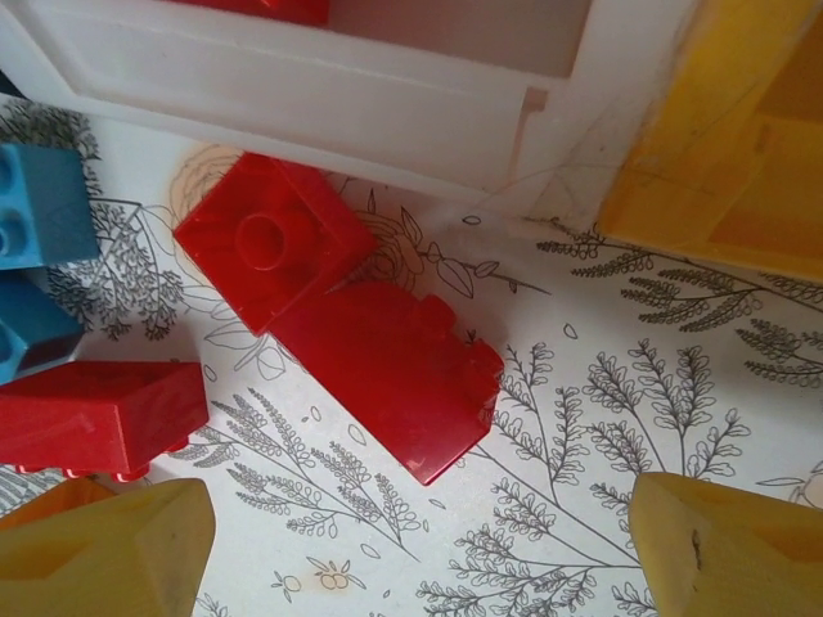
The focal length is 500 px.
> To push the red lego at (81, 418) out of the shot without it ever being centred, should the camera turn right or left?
Right.
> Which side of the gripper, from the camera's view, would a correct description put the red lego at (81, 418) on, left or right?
Left.
